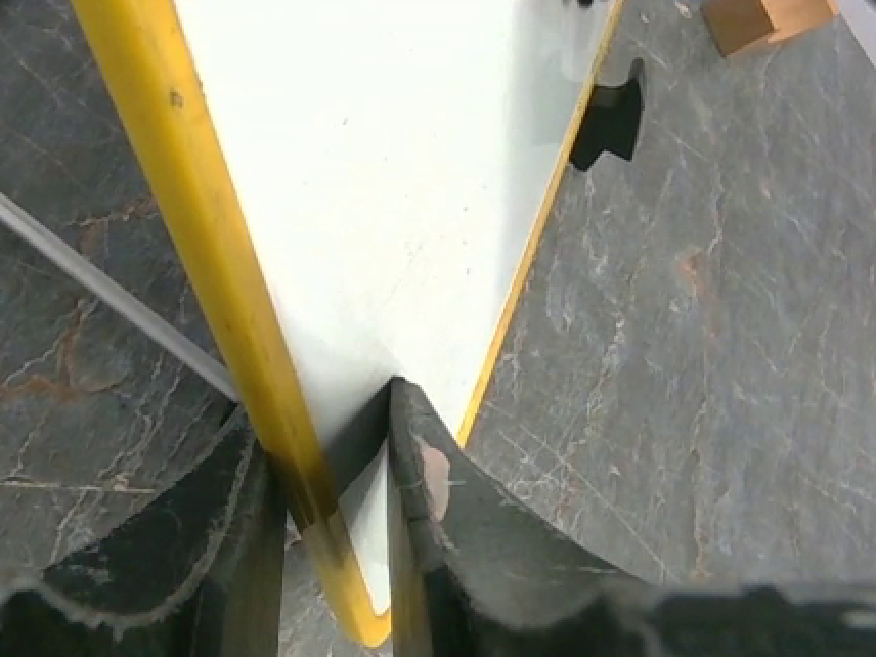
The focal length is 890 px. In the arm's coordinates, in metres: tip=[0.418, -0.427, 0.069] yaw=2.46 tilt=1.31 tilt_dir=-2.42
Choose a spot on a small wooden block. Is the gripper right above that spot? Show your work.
Small wooden block: pixel (768, 11)
Going straight down, the gripper lands at: (334, 405)
Gap right in the picture: about 0.240 m
Gap up in the picture: about 0.213 m
Picture right, in the arm's axes = (cos(yaw), sin(yaw)) = (cos(2.46), sin(2.46)) = (-0.777, 0.630)
Picture up, in the arm's axes = (-sin(yaw), cos(yaw)) = (-0.630, -0.777)
Move = gap right * picture right + gap up * picture up = 0.240 * (-0.777, 0.630) + 0.213 * (-0.630, -0.777) = (-0.321, -0.014) m
Target = tip + move = (0.418, -0.427) + (-0.321, -0.014) = (0.097, -0.441) m
Distance to move = sqrt((-0.321)^2 + (-0.014)^2) = 0.321 m
Lined up (within 0.02 m)? 0.321 >= 0.02, so no
